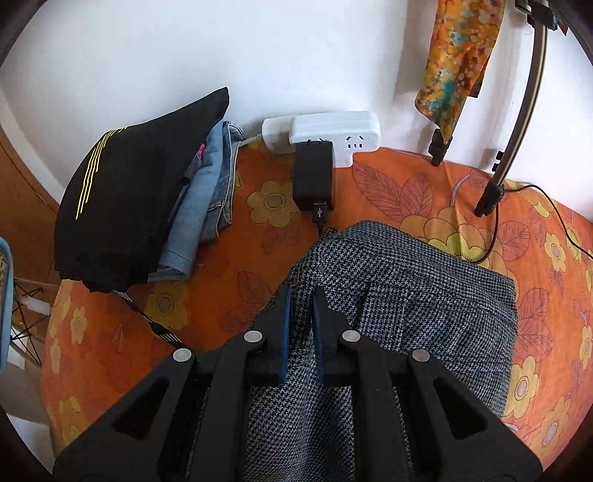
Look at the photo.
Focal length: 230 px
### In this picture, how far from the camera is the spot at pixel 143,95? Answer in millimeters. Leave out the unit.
271

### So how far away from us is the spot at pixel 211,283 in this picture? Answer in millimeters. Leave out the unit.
212

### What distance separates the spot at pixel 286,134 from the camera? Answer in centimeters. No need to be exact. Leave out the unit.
26

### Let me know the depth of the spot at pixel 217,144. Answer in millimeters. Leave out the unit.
270

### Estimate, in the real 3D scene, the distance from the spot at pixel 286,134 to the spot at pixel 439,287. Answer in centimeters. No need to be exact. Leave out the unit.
23

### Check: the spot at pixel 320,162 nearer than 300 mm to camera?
Yes.

